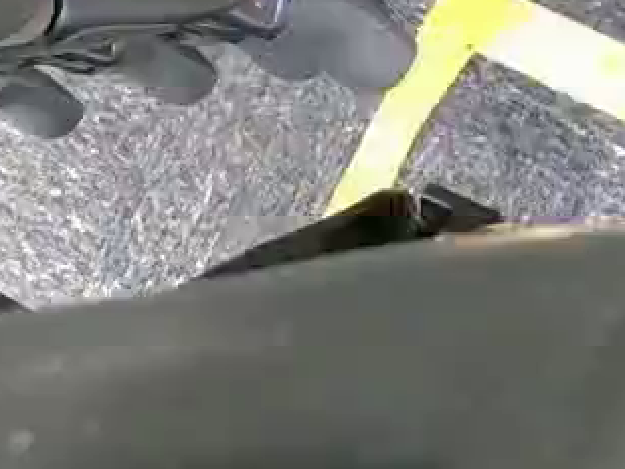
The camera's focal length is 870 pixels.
additional distance pixel column 172, row 122 beyond pixel column 597, row 25 ... 12.4 cm
pixel column 63, row 191 depth value ... 70.5 cm
estimated depth of pixel column 87, row 257 ... 69.3 cm
